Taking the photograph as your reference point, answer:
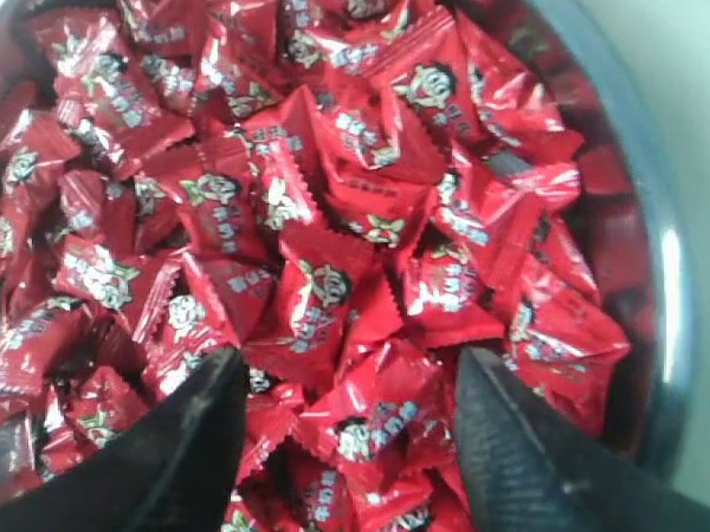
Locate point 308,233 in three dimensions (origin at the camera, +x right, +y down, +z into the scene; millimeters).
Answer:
(-13, -9, 164)

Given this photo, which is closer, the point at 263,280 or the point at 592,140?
the point at 592,140

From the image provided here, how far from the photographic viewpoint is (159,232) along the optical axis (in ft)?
0.57

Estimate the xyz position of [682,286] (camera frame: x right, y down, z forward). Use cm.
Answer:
(7.0, 0.4, 12.7)

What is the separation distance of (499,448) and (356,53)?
11.4 centimetres

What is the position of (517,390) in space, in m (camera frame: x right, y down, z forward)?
(0.027, 0.020, 0.098)

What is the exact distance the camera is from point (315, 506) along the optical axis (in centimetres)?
17.5

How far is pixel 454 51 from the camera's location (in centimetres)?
15.6

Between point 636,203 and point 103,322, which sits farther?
point 103,322

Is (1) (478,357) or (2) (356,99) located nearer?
(1) (478,357)

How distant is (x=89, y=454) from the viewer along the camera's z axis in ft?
0.58

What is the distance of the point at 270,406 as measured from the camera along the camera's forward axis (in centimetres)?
17.1

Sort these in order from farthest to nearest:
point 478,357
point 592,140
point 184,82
point 184,82 → point 592,140 → point 478,357

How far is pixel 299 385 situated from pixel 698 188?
0.12 meters

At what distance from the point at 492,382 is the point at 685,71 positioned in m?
0.11

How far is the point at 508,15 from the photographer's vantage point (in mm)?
144

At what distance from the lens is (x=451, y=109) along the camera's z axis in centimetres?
16.0

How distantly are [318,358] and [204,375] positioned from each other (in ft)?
0.20

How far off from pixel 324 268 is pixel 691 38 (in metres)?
0.12

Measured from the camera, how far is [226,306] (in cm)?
15.7

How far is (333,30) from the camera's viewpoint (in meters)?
0.17

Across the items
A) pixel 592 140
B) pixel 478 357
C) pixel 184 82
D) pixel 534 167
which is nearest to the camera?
pixel 478 357

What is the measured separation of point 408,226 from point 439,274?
0.02 m
